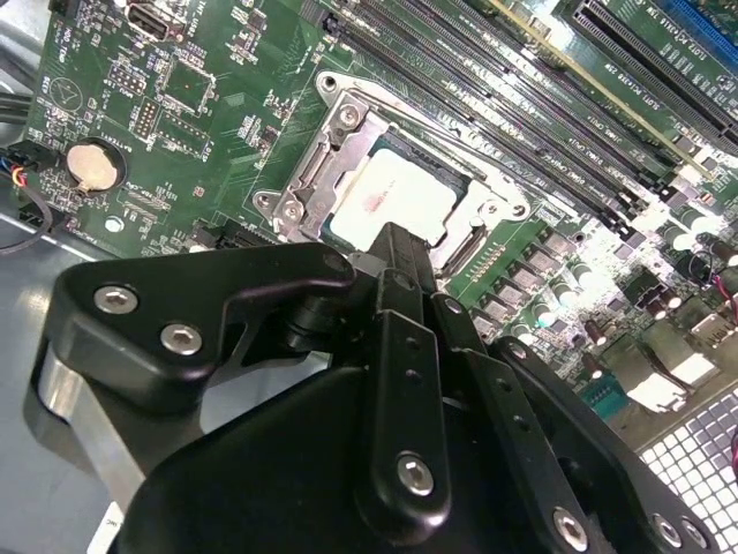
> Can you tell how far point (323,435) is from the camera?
7.3 cm
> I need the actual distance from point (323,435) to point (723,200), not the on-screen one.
20.9 cm
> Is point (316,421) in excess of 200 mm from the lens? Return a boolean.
False
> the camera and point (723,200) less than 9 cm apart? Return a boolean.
False
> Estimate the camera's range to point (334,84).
17.5 cm
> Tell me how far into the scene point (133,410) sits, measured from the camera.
7.0 cm
